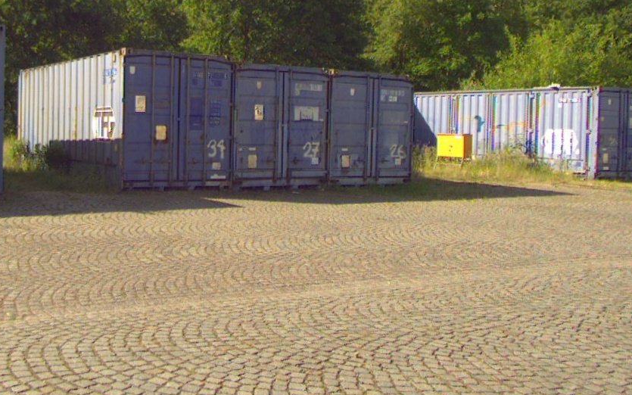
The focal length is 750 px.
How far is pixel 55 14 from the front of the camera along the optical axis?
29898 millimetres

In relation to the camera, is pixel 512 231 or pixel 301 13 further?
pixel 301 13

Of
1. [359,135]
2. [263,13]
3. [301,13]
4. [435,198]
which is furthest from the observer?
[263,13]

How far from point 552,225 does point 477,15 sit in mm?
38817

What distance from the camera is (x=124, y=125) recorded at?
13.9m

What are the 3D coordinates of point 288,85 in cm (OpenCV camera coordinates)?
(-60, -232, 1625)

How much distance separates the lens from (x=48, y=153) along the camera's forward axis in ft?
52.7

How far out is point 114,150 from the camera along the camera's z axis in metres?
13.9

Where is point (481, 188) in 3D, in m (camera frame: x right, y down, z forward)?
(3.57, -0.23, 17.75)

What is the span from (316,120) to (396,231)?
6.36 meters

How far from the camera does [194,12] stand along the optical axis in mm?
41443

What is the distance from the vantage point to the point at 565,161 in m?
23.7

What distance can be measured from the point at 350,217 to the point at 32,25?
23.1m

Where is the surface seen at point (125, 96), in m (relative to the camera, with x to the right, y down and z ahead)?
(-3.64, -1.85, 13.89)

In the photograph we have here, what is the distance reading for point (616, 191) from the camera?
18442 mm

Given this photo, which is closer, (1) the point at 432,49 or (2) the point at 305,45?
(2) the point at 305,45

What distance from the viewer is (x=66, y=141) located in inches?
634

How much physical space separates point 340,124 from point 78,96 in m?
5.95

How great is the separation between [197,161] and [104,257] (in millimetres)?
7419

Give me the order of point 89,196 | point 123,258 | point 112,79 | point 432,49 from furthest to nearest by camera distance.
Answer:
1. point 432,49
2. point 112,79
3. point 89,196
4. point 123,258

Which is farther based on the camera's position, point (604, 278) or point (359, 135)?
point (359, 135)

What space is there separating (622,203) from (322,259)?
30.8ft

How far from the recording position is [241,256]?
844 centimetres
